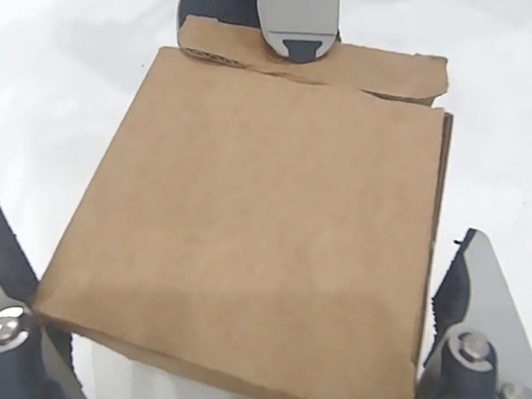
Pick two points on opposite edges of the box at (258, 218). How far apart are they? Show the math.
True span ≈ 8.3 cm
Endpoints: (86, 190), (431, 247)
Apparent span = √((431 − 86)² + (247 − 190)²) = 350 px
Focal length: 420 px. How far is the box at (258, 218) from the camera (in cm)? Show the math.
Distance from the camera = focal length × true span / apparent span = 420 × 8.3 / 350 = 10.0 cm
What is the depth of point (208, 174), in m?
0.106
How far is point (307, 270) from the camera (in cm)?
9.6
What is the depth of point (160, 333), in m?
0.085
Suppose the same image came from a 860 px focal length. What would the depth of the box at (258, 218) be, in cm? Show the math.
Distance from the camera = focal length × true span / apparent span = 860 × 8.3 / 350 = 20.4 cm
